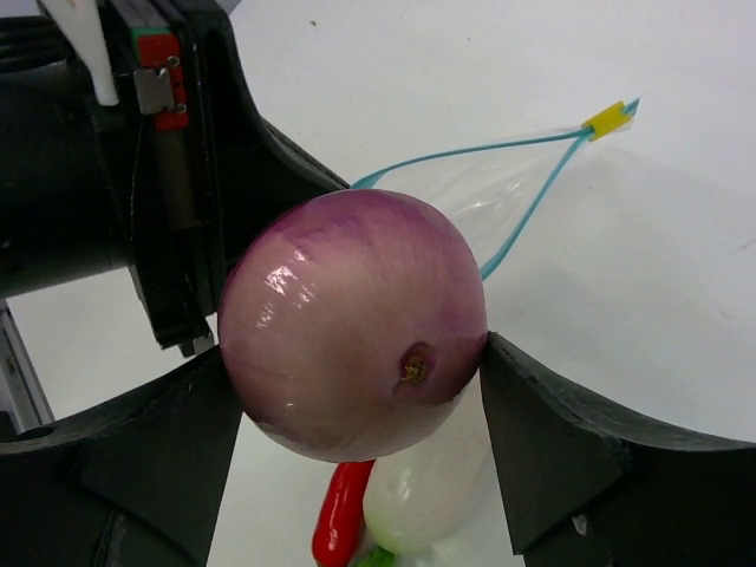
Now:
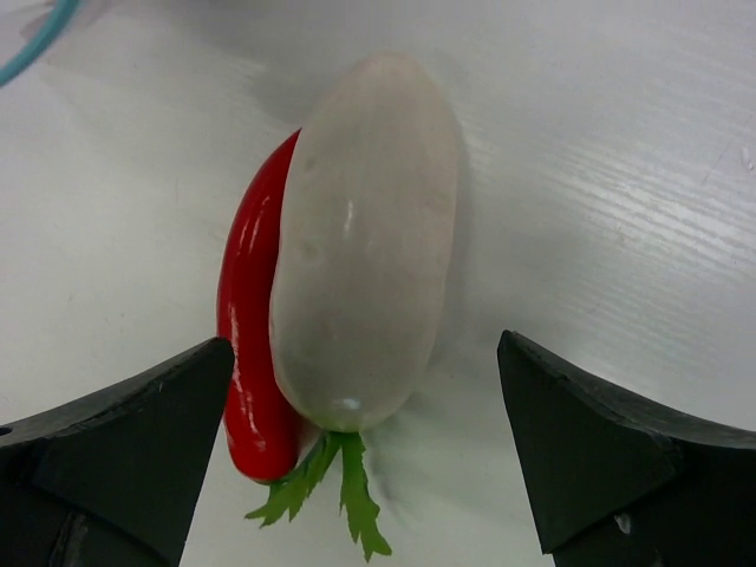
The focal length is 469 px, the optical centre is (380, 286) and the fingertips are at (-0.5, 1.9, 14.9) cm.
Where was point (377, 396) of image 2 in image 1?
[413, 533]
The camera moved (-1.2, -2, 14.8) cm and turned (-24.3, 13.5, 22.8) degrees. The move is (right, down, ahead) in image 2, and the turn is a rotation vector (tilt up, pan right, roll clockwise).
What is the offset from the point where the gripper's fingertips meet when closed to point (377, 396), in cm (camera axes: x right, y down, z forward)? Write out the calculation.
Match in image 1: (413, 533)
Lens distortion: small
Corrected for the turn = (413, 533) rotated by (24.3, -13.5, -22.8) degrees = (352, 311)
Shift in y = 311 - 396 = -85 px
Pixels from centre = 311 - 286 = 25 px
Depth = (focal length * move down - pixels from centre * move ahead) / shift = (469 * (-2) - 25 * 14.8) / (-85) = (-938 - 370) / (-85) = -1308 / (-85) = 15.4 cm
Right of the camera = (x - centre x) * depth / focal length = (377 - 380) * 15.4 / 469 = -0.1 cm
Down from the camera = (y - centre y) * depth / focal length = (396 - 286) * 15.4 / 469 = 3.6 cm
From the fingertips = (right, down, depth) - fingertips = (-0.1, 3.6, 15.4) - (-0.5, 1.9, 14.9) = (0.4, 1.7, 0.5) cm
Between the fingers? maybe
